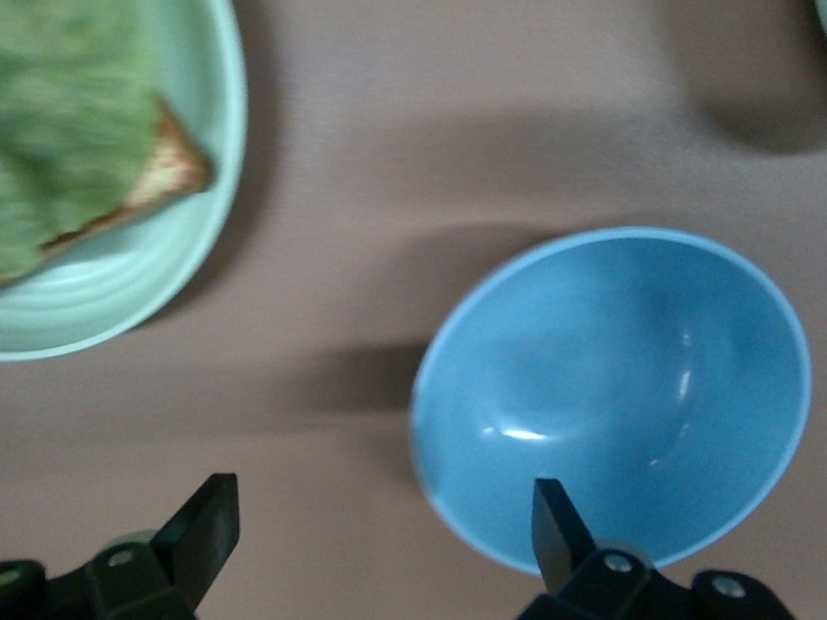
If the blue bowl seen at (x=627, y=364) must end up exactly halfway across the photo, which way does it travel, right or left? left
The blue bowl seen at (x=627, y=364) never gets reached by a sideways scan starting at the image centre if the scan goes which way, left or right? left
